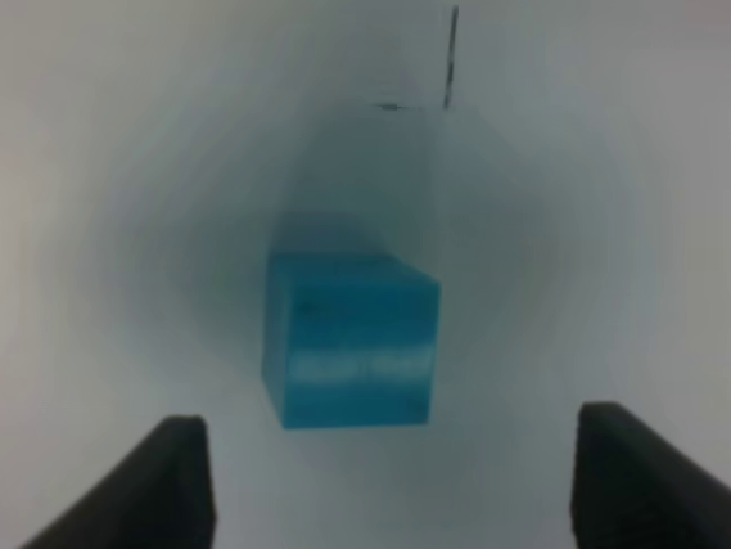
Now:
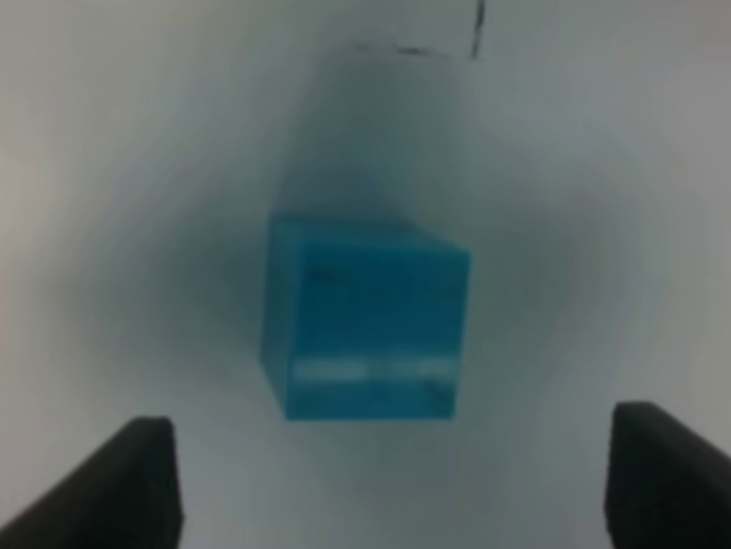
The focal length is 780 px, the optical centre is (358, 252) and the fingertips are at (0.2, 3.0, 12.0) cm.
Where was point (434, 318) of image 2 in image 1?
[409, 338]
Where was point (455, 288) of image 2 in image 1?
[427, 314]
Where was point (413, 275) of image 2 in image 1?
[389, 304]
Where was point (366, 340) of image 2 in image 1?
[350, 359]
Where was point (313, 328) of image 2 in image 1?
[304, 351]
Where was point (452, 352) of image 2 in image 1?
[426, 367]
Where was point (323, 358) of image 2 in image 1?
[312, 377]
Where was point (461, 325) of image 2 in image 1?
[433, 344]
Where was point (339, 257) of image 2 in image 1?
[326, 293]
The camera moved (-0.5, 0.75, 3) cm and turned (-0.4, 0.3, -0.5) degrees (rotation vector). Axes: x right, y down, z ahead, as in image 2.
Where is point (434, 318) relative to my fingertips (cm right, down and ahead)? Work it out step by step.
Same point in image 1: (409, 338)
Lens distortion: small
Without the rotation = (409, 338) rotated by (0.4, -0.3, 0.5) degrees = (404, 333)
Disparity in x = 404 − 434 = -30 px
Pixels from centre = 404 − 358 = 46 px
Depth = (focal length × move right − pixels from centre × move ahead) / disparity = (780 × (-0.5) − 46 × 3) / (-30) = (-390 − 138) / (-30) = -528 / (-30) = 17.6 cm
Right of the camera = (x − centre x) × depth / focal length = (434 − 358) × 17.6 / 780 = 1.7 cm
Down from the camera = (y − centre y) × depth / focal length = (318 − 252) × 17.6 / 780 = 1.5 cm
Offset = (right, down, depth) − fingertips = (1.7, 1.5, 17.6) − (0.2, 3.0, 12.0) = (1.5, -1.5, 5.6) cm
Between the fingers? no
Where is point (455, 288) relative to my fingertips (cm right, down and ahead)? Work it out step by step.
Same point in image 1: (427, 314)
Lens distortion: small
Without the rotation = (427, 314) rotated by (0.4, -0.3, 0.5) degrees = (422, 309)
Disparity in x = 422 − 455 = -33 px
Pixels from centre = 422 − 358 = 64 px
Depth = (focal length × move right − pixels from centre × move ahead) / disparity = (780 × (-0.5) − 64 × 3) / (-33) = (-390 − 192) / (-33) = -582 / (-33) = 17.6 cm
Right of the camera = (x − centre x) × depth / focal length = (455 − 358) × 17.6 / 780 = 2.2 cm
Down from the camera = (y − centre y) × depth / focal length = (288 − 252) × 17.6 / 780 = 0.8 cm
Offset = (right, down, depth) − fingertips = (2.2, 0.8, 17.6) − (0.2, 3.0, 12.0) = (2.0, -2.2, 5.6) cm
Between the fingers? no
